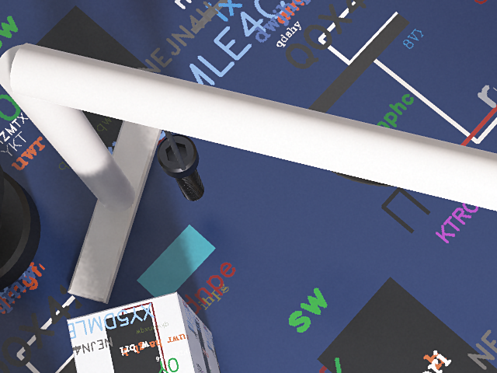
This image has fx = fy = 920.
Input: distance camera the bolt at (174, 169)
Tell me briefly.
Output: Looking through the camera, the bolt at (174, 169) is about 56.8cm away.
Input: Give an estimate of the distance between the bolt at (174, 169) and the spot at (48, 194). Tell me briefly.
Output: Taking depth into account, the bolt at (174, 169) and the spot at (48, 194) are 18.8cm apart.
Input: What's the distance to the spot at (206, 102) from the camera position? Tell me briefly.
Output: The distance from the camera to the spot at (206, 102) is 44.1cm.
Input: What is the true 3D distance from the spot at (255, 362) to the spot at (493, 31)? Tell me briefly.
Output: A straight line from the spot at (255, 362) to the spot at (493, 31) would be 32.1cm long.
